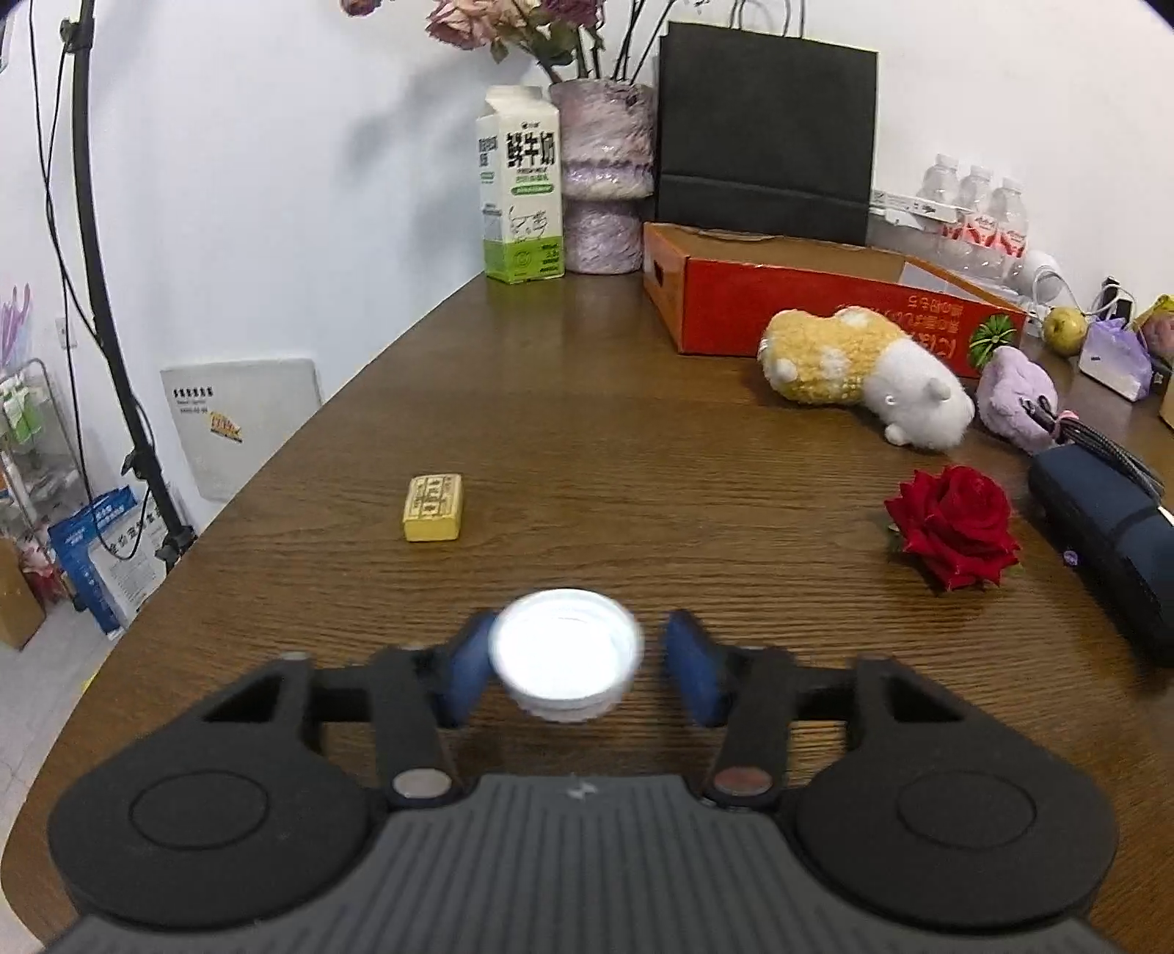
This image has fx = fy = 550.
The small yellow block near [434, 507] measures 24 mm across.
The actual distance between the round white plastic cap near [566, 655] and the brown wooden table near [588, 441] is close to 158 mm.
The distance from the camera to the small yellow block near [434, 507] is 209 mm.
The photo places the brown wooden table near [588, 441] at a depth of 278 mm.
